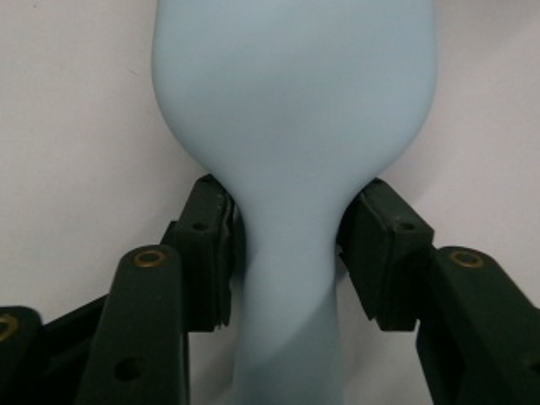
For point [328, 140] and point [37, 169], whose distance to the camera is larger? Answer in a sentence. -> The farther one is point [37, 169].
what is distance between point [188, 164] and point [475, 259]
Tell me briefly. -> Close to 8.4 centimetres.
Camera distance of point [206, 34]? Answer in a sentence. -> That's 7.8 centimetres.
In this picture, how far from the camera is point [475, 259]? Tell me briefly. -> 7.1 centimetres, roughly.
